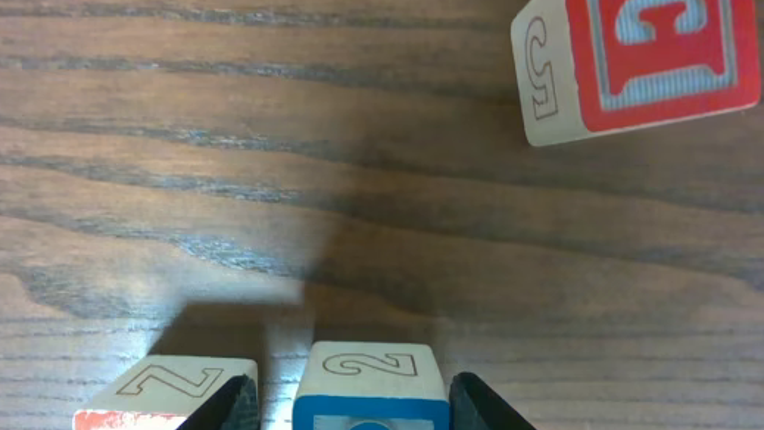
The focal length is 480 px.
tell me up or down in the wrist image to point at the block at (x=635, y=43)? Go up.
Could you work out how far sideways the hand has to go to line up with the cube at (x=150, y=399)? For the cube at (x=150, y=399): 4.0 centimeters to the left.
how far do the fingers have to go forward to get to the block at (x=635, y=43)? Around 1.4 centimeters to go.
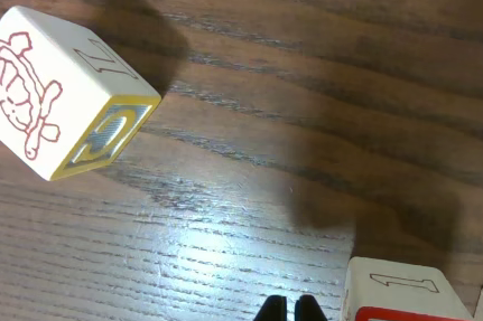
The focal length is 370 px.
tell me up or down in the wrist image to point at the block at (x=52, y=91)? Go up.
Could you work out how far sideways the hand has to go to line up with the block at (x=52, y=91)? For the block at (x=52, y=91): 5.4 centimeters to the left.
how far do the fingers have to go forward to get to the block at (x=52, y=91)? Around 1.4 centimeters to go.
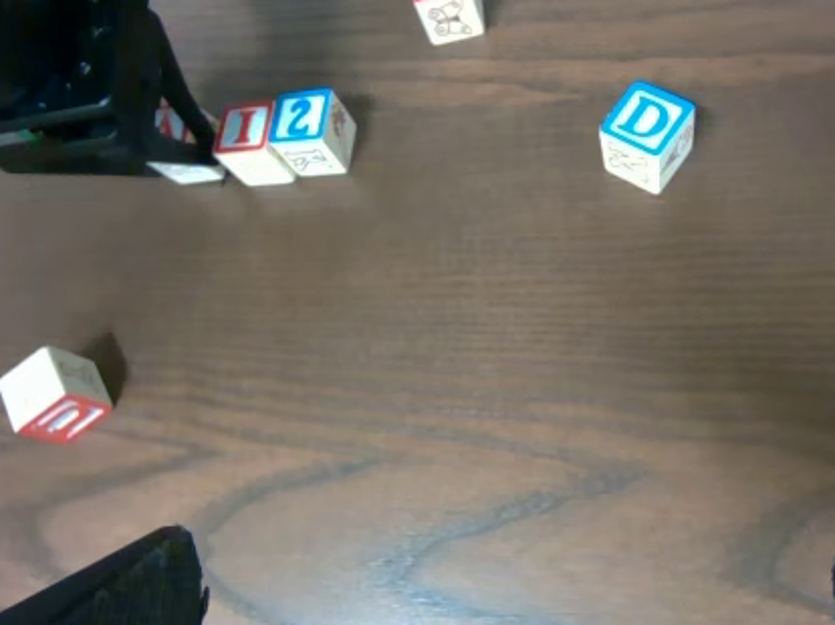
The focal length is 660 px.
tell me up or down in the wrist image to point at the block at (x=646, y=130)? Go up.
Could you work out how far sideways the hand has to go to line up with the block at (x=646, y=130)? For the block at (x=646, y=130): 5.6 centimeters to the right.
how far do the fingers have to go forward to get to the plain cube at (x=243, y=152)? Around 25.0 centimeters to go.
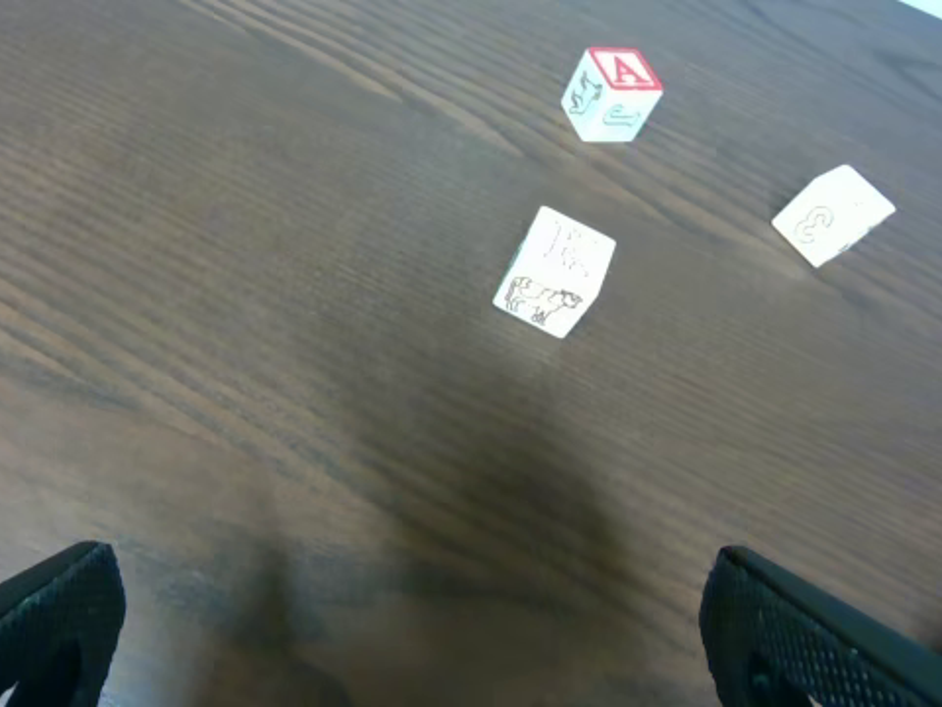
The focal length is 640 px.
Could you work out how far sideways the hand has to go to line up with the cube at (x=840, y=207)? For the cube at (x=840, y=207): 19.2 centimeters to the right.
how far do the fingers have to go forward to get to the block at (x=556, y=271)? Around 13.8 centimeters to go.
